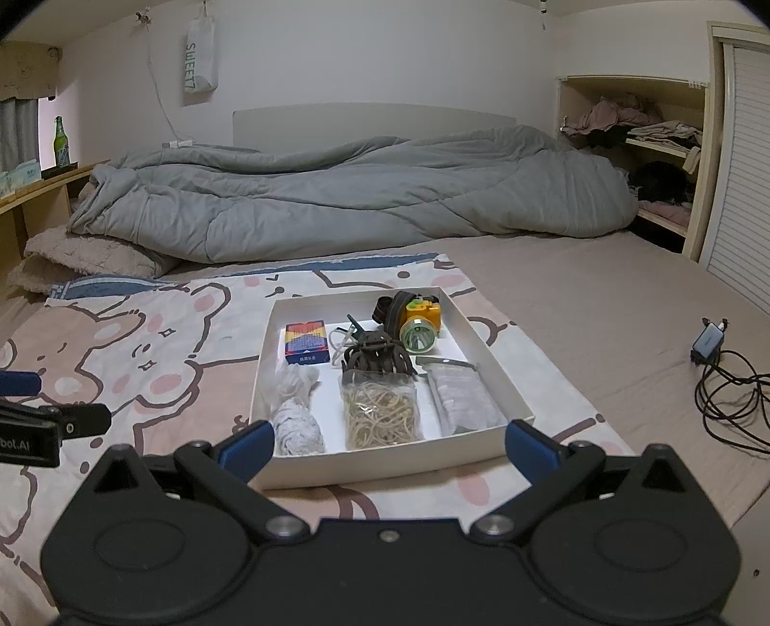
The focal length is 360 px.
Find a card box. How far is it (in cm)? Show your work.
Pixel: (307, 343)
Endpoints: (285, 346), (327, 341)
Size in the image = sqrt((327 - 285)^2 + (346 - 341)^2) = 42 px
Physical size: about 6.0 cm
Depth = focal length * physical size / size in the image = 360 * 6.0 / 42 = 51.4 cm
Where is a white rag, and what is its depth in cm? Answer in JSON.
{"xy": [298, 424], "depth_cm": 32.0}
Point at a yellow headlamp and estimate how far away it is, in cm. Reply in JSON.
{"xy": [419, 328], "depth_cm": 47.8}
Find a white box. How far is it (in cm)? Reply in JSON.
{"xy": [385, 470], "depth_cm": 30.8}
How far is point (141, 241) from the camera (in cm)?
70.2
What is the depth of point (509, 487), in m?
0.300
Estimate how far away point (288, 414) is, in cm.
33.0
